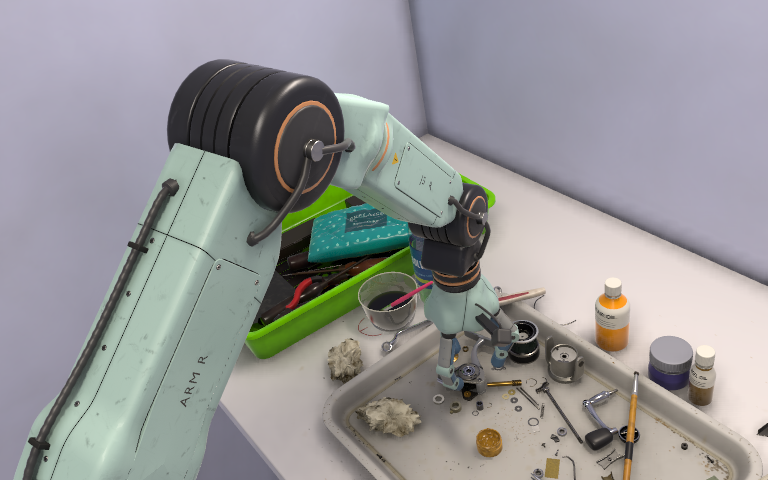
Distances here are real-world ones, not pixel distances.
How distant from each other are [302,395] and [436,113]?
751 millimetres

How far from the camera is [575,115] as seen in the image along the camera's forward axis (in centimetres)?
124.8

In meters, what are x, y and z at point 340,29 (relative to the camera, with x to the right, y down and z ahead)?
(-0.083, -0.401, 1.400)

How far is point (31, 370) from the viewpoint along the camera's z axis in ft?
4.233

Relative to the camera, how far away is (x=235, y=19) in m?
1.263

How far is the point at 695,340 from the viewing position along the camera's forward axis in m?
1.029

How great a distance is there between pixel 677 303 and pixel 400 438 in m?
0.462

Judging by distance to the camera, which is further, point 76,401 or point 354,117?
point 354,117

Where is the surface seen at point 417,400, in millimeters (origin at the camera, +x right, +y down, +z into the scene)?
(47, 223, 1023)

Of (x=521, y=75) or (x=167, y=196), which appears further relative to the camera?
(x=521, y=75)

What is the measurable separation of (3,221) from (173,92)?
0.340 meters

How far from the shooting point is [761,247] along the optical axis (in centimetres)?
107.2

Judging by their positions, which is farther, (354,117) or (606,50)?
(606,50)

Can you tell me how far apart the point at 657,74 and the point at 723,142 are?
136 mm

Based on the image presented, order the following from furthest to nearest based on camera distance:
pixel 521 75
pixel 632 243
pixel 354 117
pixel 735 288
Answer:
pixel 521 75 > pixel 632 243 > pixel 735 288 > pixel 354 117

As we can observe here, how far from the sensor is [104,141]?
1209 millimetres

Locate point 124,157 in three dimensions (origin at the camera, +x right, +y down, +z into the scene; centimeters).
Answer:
(-43.8, -13.9, 124.0)

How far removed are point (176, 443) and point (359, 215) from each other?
80.5 centimetres

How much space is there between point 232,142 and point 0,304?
2.957ft

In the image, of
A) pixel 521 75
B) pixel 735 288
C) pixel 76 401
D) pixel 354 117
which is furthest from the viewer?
pixel 521 75

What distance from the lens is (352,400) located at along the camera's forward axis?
103.4 cm

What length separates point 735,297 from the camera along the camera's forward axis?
1082 millimetres

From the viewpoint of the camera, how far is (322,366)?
43.75 inches
